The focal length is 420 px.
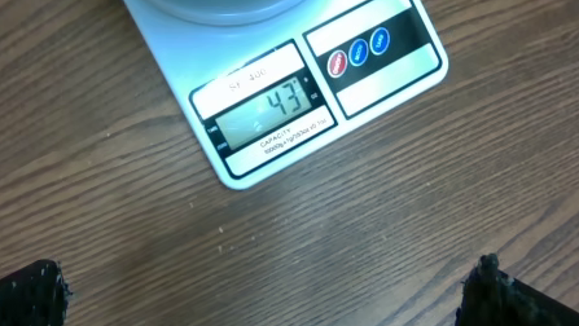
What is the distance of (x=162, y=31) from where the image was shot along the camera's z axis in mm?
225

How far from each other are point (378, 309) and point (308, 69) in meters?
0.148

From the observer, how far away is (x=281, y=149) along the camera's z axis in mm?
237

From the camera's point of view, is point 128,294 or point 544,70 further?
point 544,70

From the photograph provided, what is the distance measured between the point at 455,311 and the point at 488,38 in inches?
6.73

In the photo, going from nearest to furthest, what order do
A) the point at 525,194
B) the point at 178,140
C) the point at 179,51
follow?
the point at 179,51
the point at 178,140
the point at 525,194

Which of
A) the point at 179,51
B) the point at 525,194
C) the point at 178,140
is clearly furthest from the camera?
the point at 525,194

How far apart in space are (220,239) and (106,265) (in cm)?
6.7

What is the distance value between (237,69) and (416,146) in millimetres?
119

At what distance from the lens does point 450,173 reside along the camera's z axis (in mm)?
263

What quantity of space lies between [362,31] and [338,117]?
5.1cm

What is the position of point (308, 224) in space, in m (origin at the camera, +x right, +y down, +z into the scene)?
(0.011, 0.036, 0.254)

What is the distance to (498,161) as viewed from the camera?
0.267 meters

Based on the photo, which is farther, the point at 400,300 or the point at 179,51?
the point at 400,300

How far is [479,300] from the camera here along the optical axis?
94mm

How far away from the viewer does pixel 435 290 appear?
0.261m

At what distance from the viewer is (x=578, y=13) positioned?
10.79 inches

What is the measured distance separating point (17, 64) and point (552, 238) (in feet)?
1.123

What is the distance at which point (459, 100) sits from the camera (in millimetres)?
265

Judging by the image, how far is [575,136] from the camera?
27.2 centimetres

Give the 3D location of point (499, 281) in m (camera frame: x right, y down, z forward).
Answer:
(0.042, 0.024, 0.087)

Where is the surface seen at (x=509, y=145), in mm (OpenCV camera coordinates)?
(137, -11, 268)
